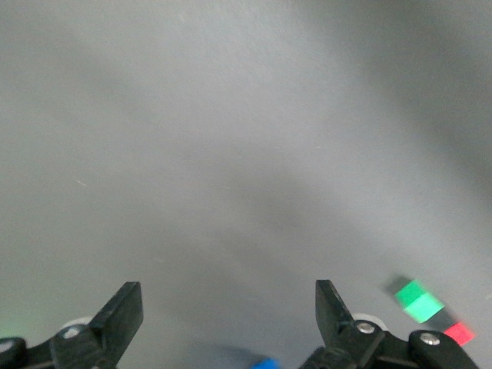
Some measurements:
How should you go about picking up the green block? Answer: Line your fingers up with two opposite sides of it and squeeze gently, taking care not to bump the red piece nearby.
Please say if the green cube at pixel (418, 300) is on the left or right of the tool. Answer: Right.
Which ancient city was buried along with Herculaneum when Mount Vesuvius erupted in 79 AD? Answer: Pompeii
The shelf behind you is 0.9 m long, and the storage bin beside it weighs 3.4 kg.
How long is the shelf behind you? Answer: 0.9 m
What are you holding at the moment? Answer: Nothing
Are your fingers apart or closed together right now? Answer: Your gripper is open, with a wide gap between its fingers.
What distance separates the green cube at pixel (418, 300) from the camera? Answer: About 43.4 centimeters.
